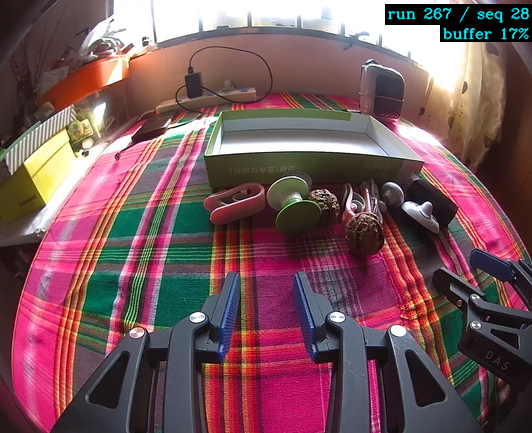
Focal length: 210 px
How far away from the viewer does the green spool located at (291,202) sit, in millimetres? I'd say 143 mm.
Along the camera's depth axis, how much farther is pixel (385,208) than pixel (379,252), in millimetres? 22 mm farther.
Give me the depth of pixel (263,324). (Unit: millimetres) Estimated at 110 mm.
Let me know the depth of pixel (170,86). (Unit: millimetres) Its depth is about 454 mm.
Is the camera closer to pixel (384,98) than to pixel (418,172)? No.
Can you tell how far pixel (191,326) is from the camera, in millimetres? Approximately 71 mm.
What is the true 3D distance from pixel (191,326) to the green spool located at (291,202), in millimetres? Straight line: 103 mm.
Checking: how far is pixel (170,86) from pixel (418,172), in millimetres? About 636 mm.
